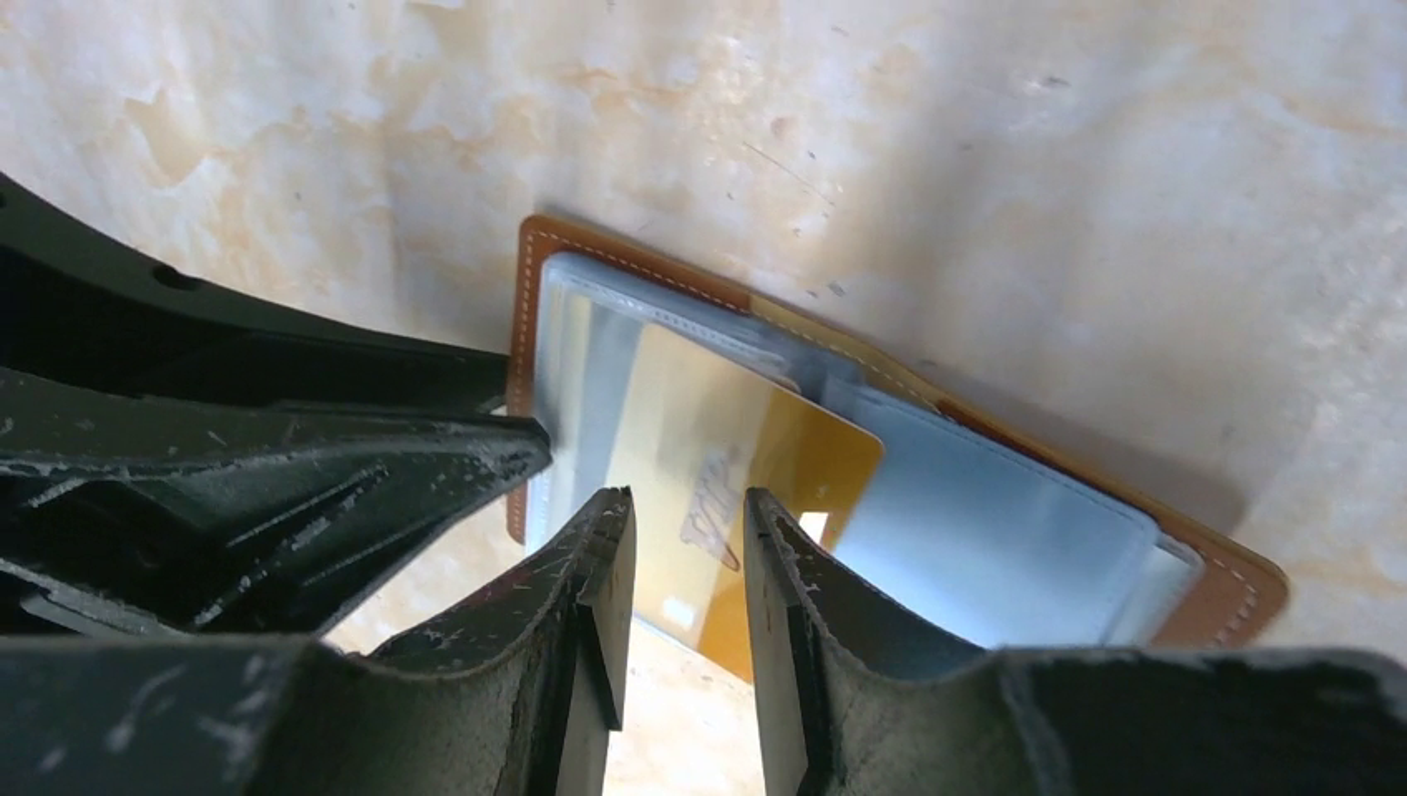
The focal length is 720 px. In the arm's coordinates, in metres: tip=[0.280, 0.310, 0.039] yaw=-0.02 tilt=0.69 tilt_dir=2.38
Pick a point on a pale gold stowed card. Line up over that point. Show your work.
Pale gold stowed card: at (720, 435)
Where the gripper would land: (711, 478)
Offset right in the picture ≈ 0.003 m
Offset up in the picture ≈ 0.011 m
Picture right, in the arm's axes = (cos(yaw), sin(yaw)) = (cos(-0.02), sin(-0.02)) = (1.000, -0.020)
Picture up, in the arm's axes = (-sin(yaw), cos(yaw)) = (0.020, 1.000)
Move = offset right · picture right + offset up · picture up = 0.003 · (1.000, -0.020) + 0.011 · (0.020, 1.000) = (0.003, 0.011) m
Goal = tip + move = (0.280, 0.310) + (0.003, 0.011) = (0.283, 0.321) m
Distance to move = √(0.003² + 0.011²) = 0.011 m
Lined up before moving (within 0.02 m)? 0.011 < 0.02, so yes
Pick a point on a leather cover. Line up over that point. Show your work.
Leather cover: at (1238, 596)
Where the gripper would land: (711, 478)
Offset right in the picture ≈ 0.098 m
Offset up in the picture ≈ 0.001 m
Picture right, in the arm's axes = (cos(yaw), sin(yaw)) = (cos(-0.02), sin(-0.02)) = (1.000, -0.020)
Picture up, in the arm's axes = (-sin(yaw), cos(yaw)) = (0.020, 1.000)
Move = offset right · picture right + offset up · picture up = 0.098 · (1.000, -0.020) + 0.001 · (0.020, 1.000) = (0.098, -0.001) m
Goal = tip + move = (0.280, 0.310) + (0.098, -0.001) = (0.378, 0.309) m
Distance to move = √(0.098² + (-0.001)²) = 0.098 m
Lined up before moving (within 0.02 m)? 0.098 ≥ 0.02, so no
